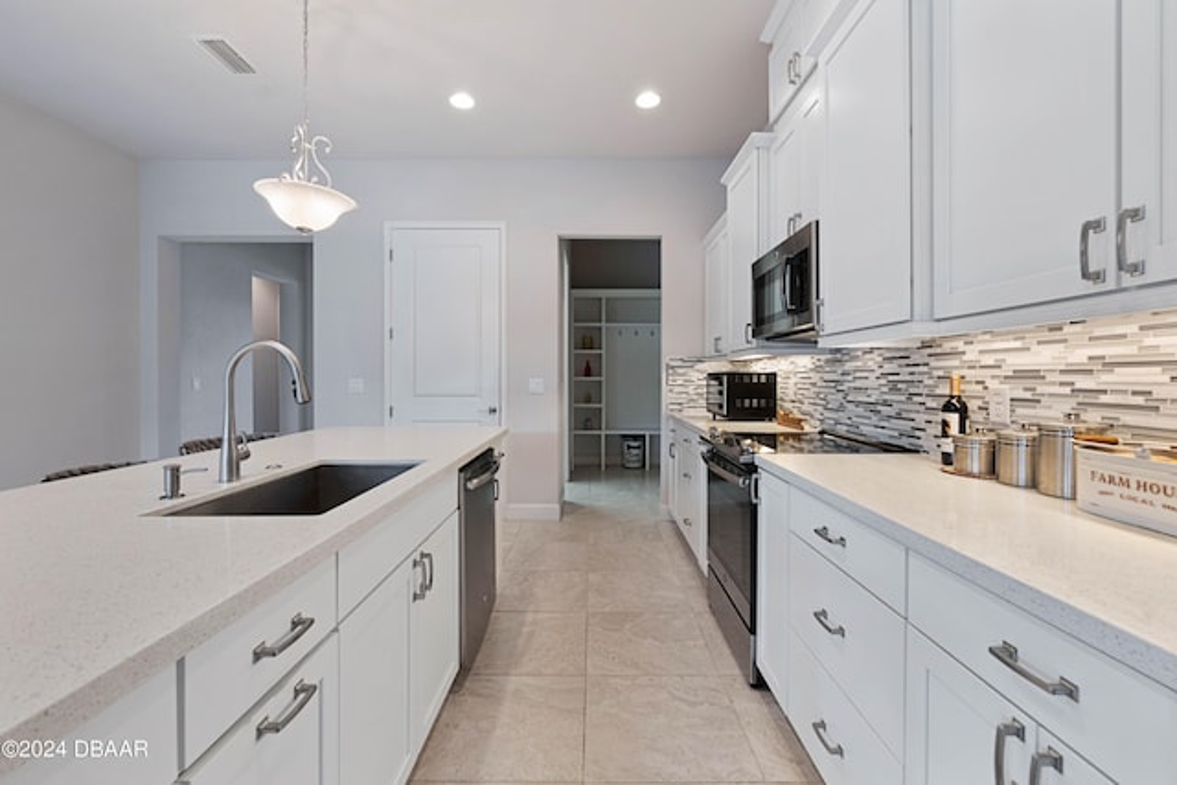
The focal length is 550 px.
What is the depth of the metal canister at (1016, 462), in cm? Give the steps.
Edges: (1016, 429), (1016, 487)
Actual size ~ 14.1 cm
Size in pixels = 487 - 429 = 58 px
Depth = focal length * actual size / size in pixels = 550 * 14.1 / 58 = 133.7 cm
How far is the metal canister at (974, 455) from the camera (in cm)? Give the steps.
Edges: (974, 433), (974, 477)
Actual size ~ 11.5 cm
Size in pixels = 477 - 433 = 44 px
Depth = focal length * actual size / size in pixels = 550 * 11.5 / 44 = 143.8 cm
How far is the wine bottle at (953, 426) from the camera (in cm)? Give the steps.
Edges: (955, 374), (951, 466)
Actual size ~ 28.0 cm
Size in pixels = sqrt((955 - 951)**2 + (466 - 374)**2) = 92 px
Depth = focal length * actual size / size in pixels = 550 * 28.0 / 92 = 167.4 cm
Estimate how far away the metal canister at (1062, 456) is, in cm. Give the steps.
Edges: (1070, 423), (1070, 500)
Actual size ~ 17.3 cm
Size in pixels = 500 - 423 = 77 px
Depth = focal length * actual size / size in pixels = 550 * 17.3 / 77 = 123.6 cm
